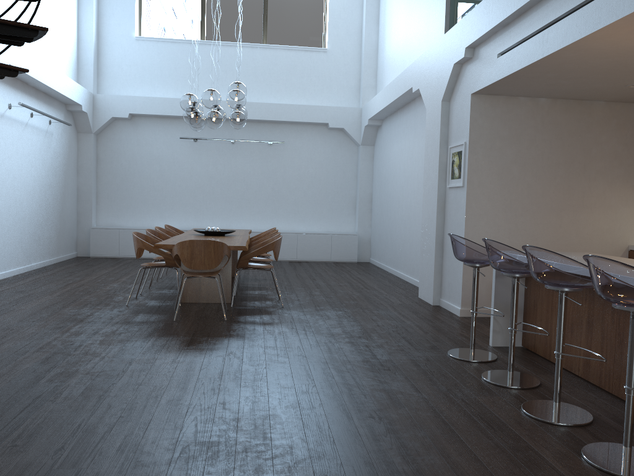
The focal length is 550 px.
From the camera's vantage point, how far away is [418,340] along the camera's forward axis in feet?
16.6

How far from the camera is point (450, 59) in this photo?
21.3 ft

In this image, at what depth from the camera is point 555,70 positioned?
5.00m

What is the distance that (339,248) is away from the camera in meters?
11.9

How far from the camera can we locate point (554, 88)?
18.8 feet

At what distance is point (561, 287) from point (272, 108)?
30.5ft

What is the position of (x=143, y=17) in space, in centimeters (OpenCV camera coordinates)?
(-376, -476, 1188)

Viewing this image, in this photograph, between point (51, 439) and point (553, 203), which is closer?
point (51, 439)

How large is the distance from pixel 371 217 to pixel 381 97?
2.90m

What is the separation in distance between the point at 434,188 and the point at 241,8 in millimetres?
7470

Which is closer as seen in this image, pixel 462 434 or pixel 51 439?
pixel 51 439

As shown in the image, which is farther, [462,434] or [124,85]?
[124,85]

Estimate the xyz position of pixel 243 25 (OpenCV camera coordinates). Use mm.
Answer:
(-1634, -4684, 12127)

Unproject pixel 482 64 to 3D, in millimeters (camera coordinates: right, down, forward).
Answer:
(1753, -1839, 5813)

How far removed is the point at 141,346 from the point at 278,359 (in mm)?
1186

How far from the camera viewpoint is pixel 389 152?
1057cm

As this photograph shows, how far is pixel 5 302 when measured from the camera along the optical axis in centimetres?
628

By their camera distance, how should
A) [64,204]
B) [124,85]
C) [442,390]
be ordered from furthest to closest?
[124,85] → [64,204] → [442,390]

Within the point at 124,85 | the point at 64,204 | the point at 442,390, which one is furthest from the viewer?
the point at 124,85

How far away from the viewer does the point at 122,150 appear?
1167 centimetres

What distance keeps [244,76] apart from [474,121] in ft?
22.9

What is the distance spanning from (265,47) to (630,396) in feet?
35.2

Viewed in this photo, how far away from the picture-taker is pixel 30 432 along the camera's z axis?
111 inches
